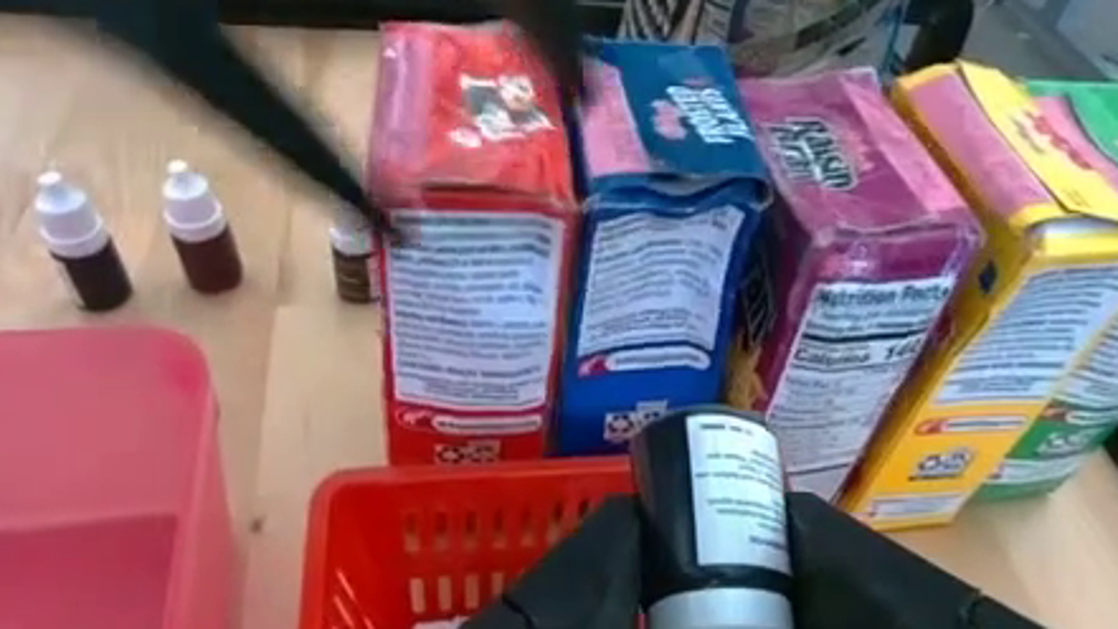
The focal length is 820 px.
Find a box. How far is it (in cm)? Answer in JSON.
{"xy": [467, 155], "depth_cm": 16.8}
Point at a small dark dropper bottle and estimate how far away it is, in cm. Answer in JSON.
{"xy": [79, 244], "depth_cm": 26.2}
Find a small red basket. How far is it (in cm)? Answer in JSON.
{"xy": [429, 533], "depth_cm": 20.0}
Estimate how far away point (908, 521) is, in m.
0.266
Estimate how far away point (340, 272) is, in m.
0.294
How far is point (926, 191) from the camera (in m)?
0.181
